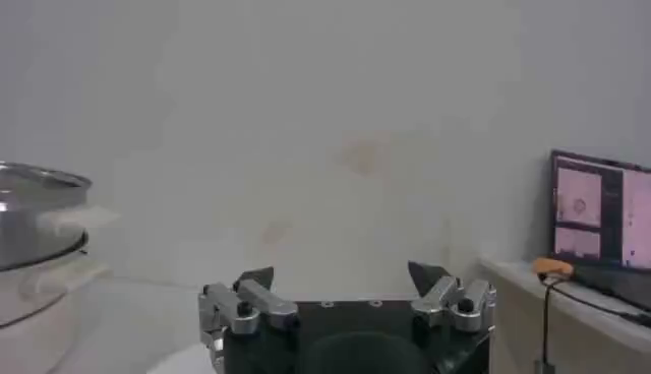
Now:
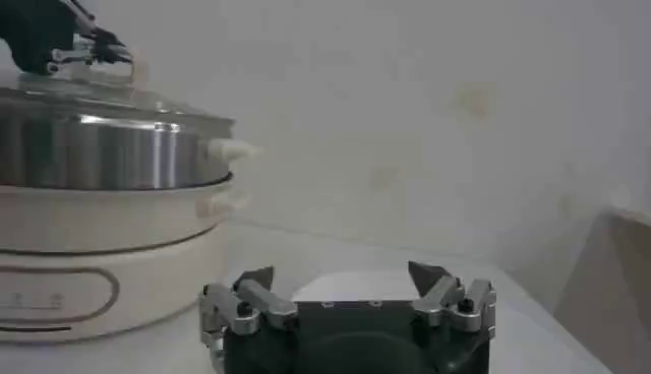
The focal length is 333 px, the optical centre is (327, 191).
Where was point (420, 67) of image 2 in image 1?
[310, 125]
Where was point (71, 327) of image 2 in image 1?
out of view
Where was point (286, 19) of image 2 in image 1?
[177, 71]
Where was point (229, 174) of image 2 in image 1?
[79, 243]
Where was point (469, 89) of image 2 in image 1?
[355, 148]
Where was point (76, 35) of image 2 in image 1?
out of view
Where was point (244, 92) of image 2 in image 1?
[131, 141]
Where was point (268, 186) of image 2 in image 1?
[155, 238]
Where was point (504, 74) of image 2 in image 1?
[386, 135]
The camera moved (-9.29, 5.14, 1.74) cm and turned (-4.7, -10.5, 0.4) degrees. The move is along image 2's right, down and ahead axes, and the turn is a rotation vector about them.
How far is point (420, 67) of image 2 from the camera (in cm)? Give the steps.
Match in image 1: (310, 125)
Lens distortion: small
Corrected for the turn = (310, 125) rotated by (4.7, 10.5, -0.4) degrees = (371, 95)
Shift in x = 371 - 420 = -49 px
Pixels from centre = 371 - 327 = 44 px
Depth = (focal length * move right - pixels from centre * move ahead) / shift = (333 * (-9.29) - 44 * 1.74) / (-49) = (-3093.57 - 76.56) / (-49) = -3170.13 / (-49) = 64.7 cm
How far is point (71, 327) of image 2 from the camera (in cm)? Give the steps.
Match in image 1: out of view, so can't triangulate
Depth: about 29.8 cm
